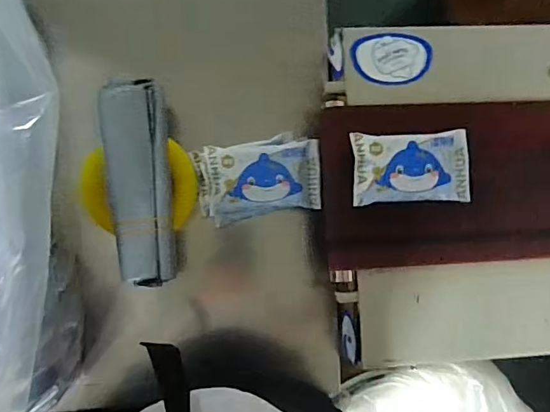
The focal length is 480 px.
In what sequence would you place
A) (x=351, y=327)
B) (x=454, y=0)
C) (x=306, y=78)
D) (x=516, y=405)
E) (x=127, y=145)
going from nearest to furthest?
(x=127, y=145)
(x=351, y=327)
(x=306, y=78)
(x=516, y=405)
(x=454, y=0)

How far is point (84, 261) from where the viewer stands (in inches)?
23.56

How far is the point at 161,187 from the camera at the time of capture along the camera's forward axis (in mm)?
559

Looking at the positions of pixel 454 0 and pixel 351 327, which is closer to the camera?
pixel 351 327

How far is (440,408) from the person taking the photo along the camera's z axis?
81.2 cm

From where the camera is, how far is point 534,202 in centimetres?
62.7

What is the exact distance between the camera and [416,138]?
591 mm

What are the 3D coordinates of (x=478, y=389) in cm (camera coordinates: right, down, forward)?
(35.3, 32.0, 82.6)

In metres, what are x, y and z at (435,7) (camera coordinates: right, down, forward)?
(0.468, -0.579, 1.440)

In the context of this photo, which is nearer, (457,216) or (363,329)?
(363,329)

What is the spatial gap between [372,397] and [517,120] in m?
0.49

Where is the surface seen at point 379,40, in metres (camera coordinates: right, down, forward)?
(0.129, -0.204, 0.605)

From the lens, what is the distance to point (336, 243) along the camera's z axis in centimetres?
60.3

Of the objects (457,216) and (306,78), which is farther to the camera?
(306,78)

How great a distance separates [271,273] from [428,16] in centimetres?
95.0

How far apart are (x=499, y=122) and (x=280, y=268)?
57.2 cm

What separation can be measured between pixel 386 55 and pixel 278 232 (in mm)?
529

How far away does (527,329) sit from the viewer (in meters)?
0.60

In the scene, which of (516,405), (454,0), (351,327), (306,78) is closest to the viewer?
(351,327)

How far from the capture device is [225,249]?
41.88 inches

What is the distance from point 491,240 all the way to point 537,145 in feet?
0.44

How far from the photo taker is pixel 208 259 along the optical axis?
1.06 metres

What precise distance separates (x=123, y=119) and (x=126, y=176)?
2.63 inches
